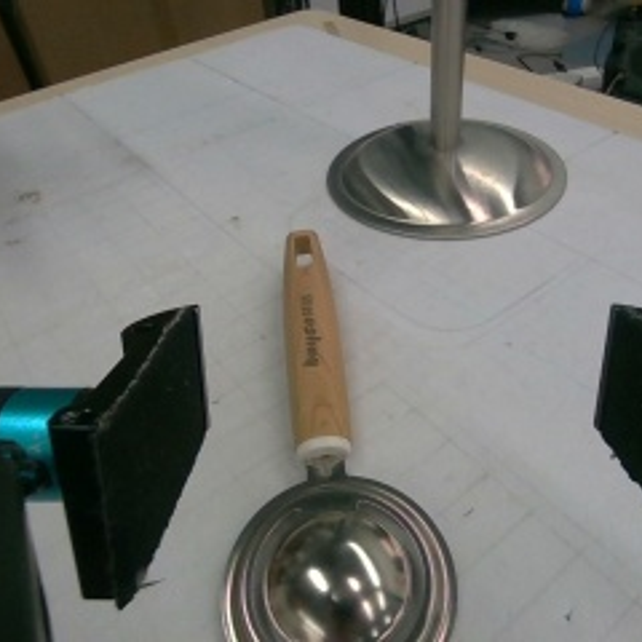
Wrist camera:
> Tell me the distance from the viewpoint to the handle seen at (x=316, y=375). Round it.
0.22 meters
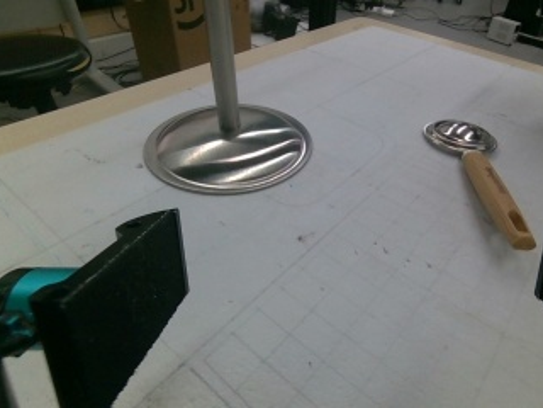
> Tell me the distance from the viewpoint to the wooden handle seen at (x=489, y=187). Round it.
0.28 meters
